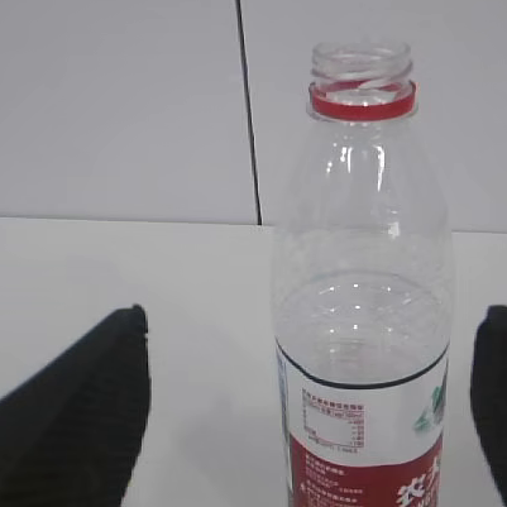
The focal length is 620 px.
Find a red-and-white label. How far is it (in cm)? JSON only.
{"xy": [362, 445], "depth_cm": 20.8}
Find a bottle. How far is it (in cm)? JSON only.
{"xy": [362, 290], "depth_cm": 19.1}
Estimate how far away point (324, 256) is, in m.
0.19
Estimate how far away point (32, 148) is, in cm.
54.0
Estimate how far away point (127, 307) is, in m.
0.45
